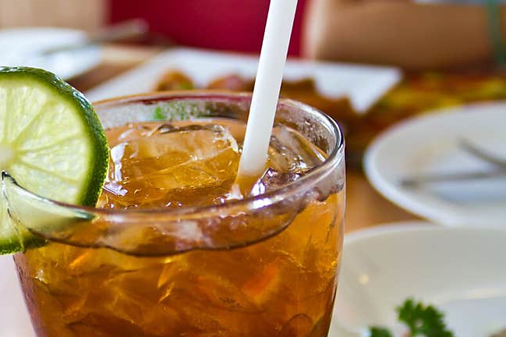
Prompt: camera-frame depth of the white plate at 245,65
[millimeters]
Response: Estimated at 797mm.

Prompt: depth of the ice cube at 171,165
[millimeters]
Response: Estimated at 354mm.

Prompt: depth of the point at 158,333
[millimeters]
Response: Estimated at 323mm.

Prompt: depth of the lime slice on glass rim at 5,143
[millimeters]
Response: Estimated at 335mm.

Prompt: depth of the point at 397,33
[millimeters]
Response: Estimated at 871mm.

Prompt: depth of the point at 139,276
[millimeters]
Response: Estimated at 317mm.

